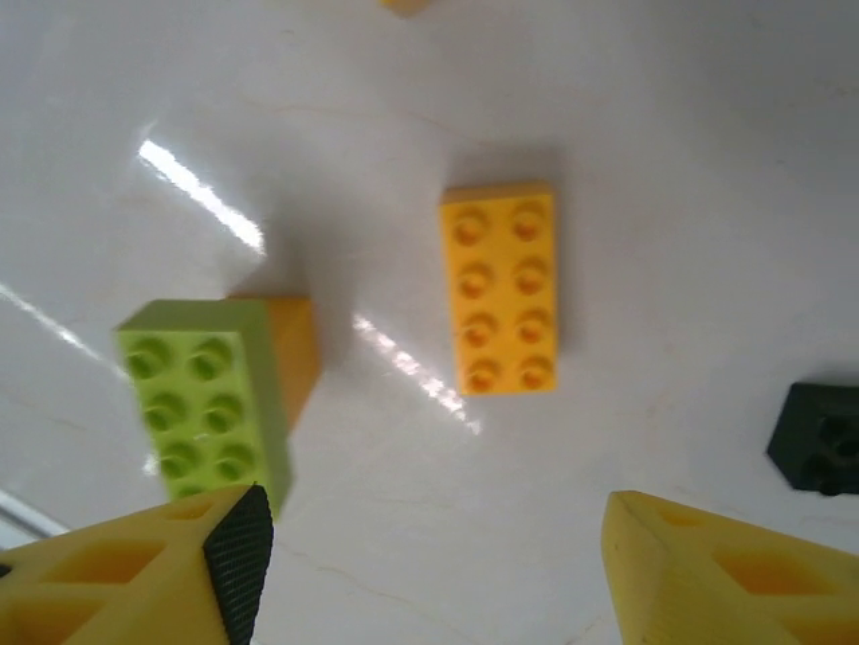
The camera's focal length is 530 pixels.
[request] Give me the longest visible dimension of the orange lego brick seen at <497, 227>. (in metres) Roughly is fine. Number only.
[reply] 0.06
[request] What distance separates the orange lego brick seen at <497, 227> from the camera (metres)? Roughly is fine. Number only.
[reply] 0.15
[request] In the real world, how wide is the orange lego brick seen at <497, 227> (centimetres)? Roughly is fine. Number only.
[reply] 3
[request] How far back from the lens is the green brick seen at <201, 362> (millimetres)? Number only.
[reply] 129
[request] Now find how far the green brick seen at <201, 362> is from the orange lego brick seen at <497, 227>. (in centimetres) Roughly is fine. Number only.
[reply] 9
